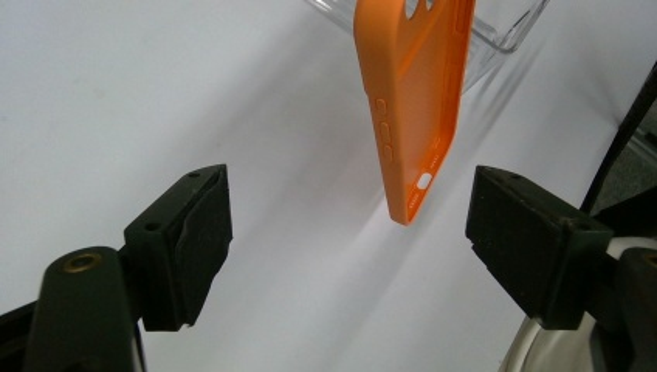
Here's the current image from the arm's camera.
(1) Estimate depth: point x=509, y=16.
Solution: 12.5 inches
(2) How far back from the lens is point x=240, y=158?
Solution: 9.9 inches
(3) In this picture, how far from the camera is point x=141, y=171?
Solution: 9.5 inches
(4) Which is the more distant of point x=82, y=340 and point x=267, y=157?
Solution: Point x=267, y=157
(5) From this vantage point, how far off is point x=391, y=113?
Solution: 4.7 inches
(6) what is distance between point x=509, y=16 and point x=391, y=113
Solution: 11.1 inches
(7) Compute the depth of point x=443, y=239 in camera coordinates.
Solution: 10.2 inches
